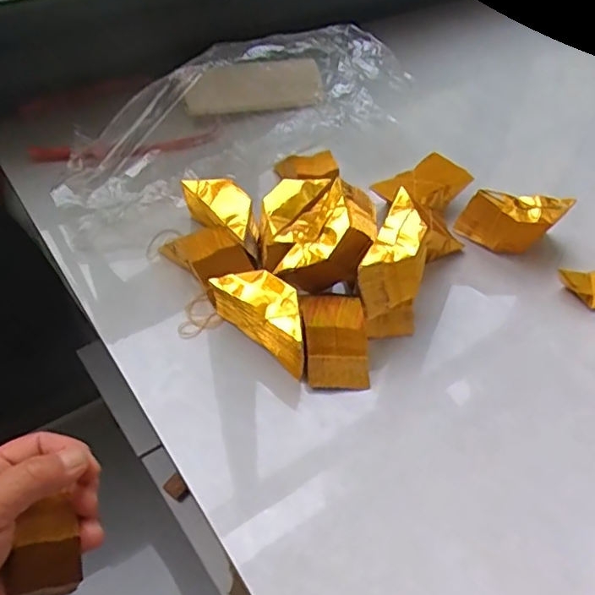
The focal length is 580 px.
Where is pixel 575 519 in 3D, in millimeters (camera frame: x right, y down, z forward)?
(172, 137, 356)

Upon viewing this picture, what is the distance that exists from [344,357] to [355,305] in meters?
0.041

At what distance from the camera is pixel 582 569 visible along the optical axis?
339 mm

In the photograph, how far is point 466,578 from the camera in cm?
33.2

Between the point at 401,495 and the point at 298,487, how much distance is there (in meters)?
0.066

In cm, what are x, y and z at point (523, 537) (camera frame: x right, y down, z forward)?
(13.7, 14.5, 34.7)

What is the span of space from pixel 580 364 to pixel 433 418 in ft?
0.433

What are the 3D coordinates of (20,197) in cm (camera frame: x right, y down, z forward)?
(-25.6, -9.3, 53.2)

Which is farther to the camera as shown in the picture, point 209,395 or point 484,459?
point 209,395

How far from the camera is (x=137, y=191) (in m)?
0.494

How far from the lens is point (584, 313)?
476mm

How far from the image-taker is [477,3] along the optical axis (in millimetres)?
789

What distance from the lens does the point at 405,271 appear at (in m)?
0.416

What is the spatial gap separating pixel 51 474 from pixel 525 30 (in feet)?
2.724

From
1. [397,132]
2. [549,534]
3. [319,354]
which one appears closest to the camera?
[549,534]

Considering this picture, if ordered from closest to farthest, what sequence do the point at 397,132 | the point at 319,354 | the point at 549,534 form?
the point at 549,534
the point at 319,354
the point at 397,132

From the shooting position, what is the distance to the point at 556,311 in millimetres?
477

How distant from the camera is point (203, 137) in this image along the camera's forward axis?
580mm

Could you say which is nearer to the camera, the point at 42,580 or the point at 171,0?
the point at 42,580

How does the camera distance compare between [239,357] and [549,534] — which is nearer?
[549,534]

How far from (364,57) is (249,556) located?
483mm

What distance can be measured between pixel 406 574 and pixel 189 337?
222mm

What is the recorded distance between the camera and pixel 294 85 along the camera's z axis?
0.618 meters
